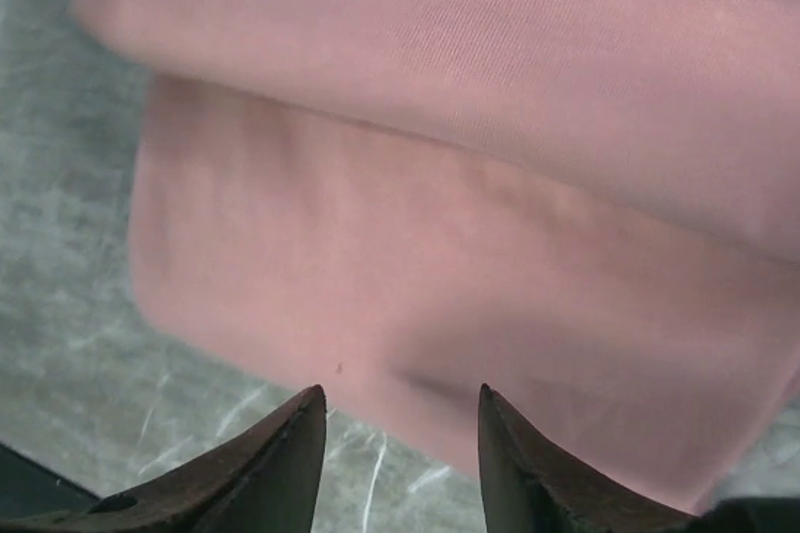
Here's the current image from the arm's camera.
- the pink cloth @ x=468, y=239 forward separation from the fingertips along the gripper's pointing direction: 39 mm
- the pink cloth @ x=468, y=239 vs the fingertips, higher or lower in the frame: Higher
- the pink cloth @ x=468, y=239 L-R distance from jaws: Right 18 mm
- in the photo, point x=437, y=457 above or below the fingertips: Below
